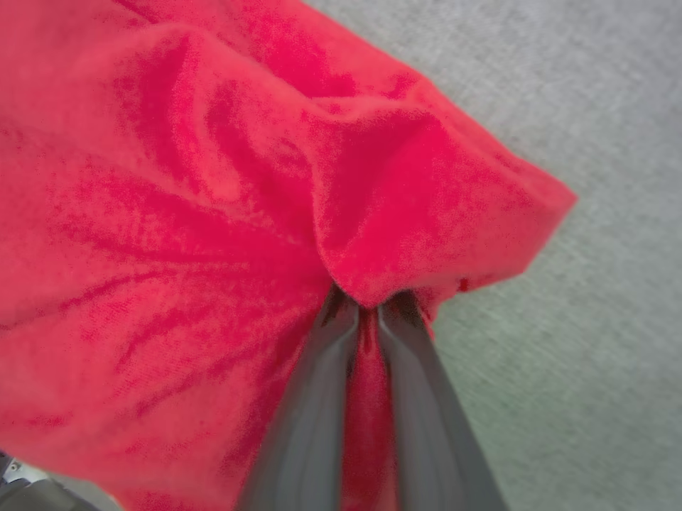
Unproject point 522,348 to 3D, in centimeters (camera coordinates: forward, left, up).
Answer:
(10.0, -5.4, -2.8)

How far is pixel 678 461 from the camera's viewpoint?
100mm

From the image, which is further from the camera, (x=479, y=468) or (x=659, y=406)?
(x=659, y=406)

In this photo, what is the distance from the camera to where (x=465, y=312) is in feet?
0.330

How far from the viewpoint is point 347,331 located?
0.259 ft

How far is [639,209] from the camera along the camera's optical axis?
9.4cm

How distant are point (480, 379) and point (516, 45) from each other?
9.8 centimetres

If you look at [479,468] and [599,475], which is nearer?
[479,468]

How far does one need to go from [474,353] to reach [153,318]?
0.094 m

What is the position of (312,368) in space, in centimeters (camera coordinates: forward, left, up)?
(6.8, 0.5, -2.2)

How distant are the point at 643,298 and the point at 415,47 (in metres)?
0.099

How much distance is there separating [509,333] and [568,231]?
34mm

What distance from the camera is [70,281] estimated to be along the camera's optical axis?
10.3 cm

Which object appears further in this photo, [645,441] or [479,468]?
[645,441]

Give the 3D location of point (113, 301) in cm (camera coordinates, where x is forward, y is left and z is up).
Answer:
(10.3, 6.6, -1.3)

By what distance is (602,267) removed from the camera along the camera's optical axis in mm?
96

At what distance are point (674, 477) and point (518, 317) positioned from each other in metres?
0.078

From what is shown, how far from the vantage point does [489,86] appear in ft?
0.310

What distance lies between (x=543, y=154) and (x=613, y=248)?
35mm

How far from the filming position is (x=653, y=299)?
9.5cm

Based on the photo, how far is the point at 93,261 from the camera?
0.103 meters
